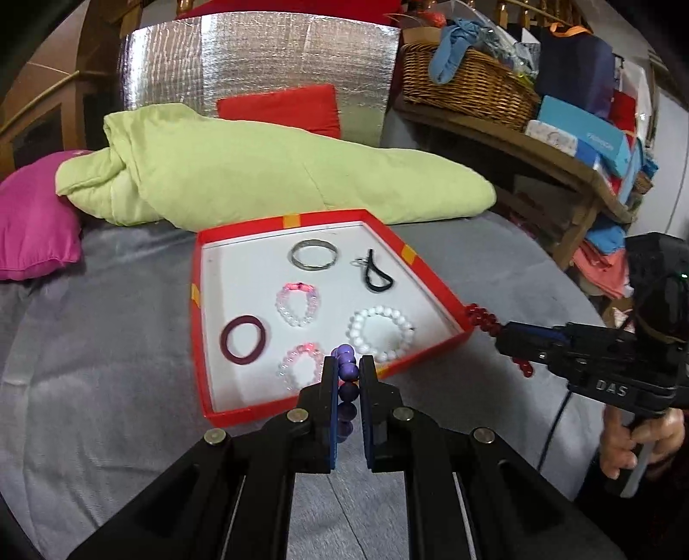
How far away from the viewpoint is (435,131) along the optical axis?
92.2cm

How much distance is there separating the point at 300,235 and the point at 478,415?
323 millimetres

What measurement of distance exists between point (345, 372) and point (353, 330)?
13.2 cm

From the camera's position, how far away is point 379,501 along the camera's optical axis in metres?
0.147

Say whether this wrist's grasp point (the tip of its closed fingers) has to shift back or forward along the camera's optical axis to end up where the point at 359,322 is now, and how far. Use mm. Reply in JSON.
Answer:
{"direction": "forward", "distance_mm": 130}

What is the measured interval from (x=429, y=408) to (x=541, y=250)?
1.736 feet

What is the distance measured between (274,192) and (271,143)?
0.258 ft

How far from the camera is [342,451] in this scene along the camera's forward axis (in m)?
0.175

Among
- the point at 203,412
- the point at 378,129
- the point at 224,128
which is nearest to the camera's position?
the point at 203,412

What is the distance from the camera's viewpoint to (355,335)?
0.819 feet

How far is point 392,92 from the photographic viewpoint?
0.812 metres

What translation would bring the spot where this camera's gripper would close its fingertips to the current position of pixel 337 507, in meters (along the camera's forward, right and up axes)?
(0.011, -0.004, -0.117)

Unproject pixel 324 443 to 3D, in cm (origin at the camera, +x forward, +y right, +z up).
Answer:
(7.1, -0.6, -4.5)

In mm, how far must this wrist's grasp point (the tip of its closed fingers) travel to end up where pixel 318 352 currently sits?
107

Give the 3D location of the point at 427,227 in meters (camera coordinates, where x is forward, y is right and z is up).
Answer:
(0.465, 0.156, 0.124)

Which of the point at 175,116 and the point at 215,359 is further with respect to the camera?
the point at 175,116

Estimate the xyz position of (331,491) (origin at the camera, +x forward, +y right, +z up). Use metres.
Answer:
(0.151, -0.009, -0.142)

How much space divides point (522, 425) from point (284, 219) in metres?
0.397

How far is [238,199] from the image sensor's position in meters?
0.337

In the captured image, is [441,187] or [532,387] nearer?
[532,387]

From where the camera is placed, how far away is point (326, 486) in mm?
153

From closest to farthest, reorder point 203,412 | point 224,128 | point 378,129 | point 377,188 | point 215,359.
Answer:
point 203,412 → point 215,359 → point 224,128 → point 377,188 → point 378,129

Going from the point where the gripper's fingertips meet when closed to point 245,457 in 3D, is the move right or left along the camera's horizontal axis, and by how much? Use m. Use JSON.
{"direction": "left", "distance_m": 0.030}

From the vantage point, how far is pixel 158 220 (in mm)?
341

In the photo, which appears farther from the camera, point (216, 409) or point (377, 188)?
point (377, 188)

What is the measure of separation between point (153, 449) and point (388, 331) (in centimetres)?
24.8

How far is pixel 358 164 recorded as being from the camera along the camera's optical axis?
39.7 centimetres
